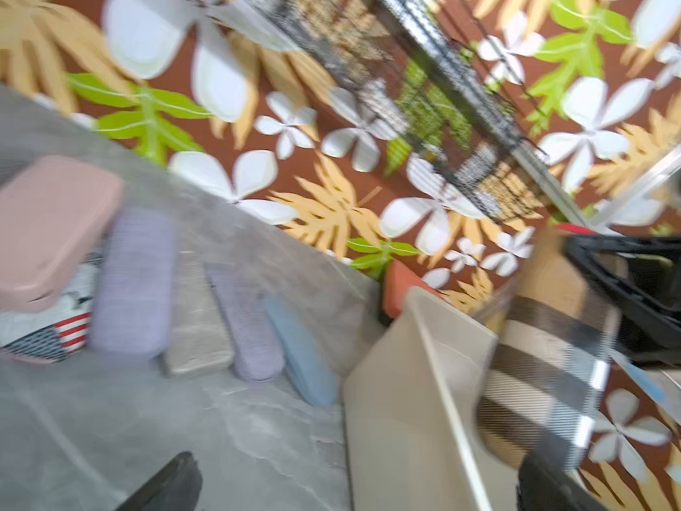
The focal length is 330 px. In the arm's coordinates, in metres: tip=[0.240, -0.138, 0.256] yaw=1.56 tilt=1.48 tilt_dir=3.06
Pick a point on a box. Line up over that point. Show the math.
Box: pixel (398, 427)
Where the gripper would land: below the picture
Gap right in the picture ≈ 0.167 m
Gap up in the picture ≈ 0.160 m
Picture right, in the arm's axes = (cos(yaw), sin(yaw)) = (cos(1.56), sin(1.56)) = (0.011, 1.000)
Picture up, in the arm's axes = (-sin(yaw), cos(yaw)) = (-1.000, 0.011)
Move = gap right · picture right + gap up · picture up = 0.167 · (0.011, 1.000) + 0.160 · (-1.000, 0.011) = (-0.158, 0.169) m
New position = tip + move = (0.240, -0.138) + (-0.158, 0.169) = (0.082, 0.031) m
Distance to move = √((-0.158)² + 0.169²) = 0.231 m
Lined up before the move (within 0.02 m)? 0.231 ≥ 0.02, so no
